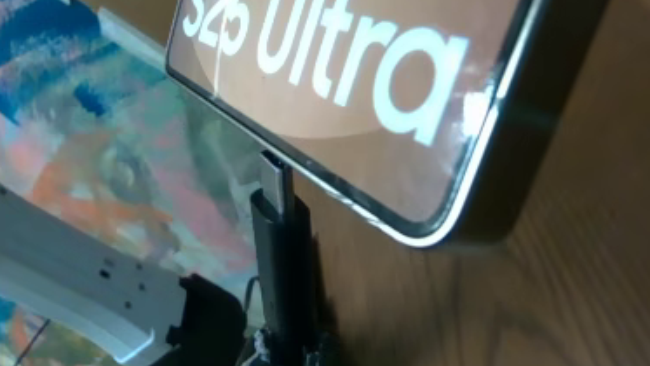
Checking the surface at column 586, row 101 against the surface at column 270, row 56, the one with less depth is the surface at column 270, row 56.
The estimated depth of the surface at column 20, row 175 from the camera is 999 mm.
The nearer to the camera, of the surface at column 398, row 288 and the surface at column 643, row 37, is the surface at column 643, row 37.
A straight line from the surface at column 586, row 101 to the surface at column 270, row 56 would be 434 mm long.
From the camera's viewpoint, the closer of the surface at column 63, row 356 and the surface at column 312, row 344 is the surface at column 312, row 344.
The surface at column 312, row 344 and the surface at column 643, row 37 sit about 446 mm from each other.
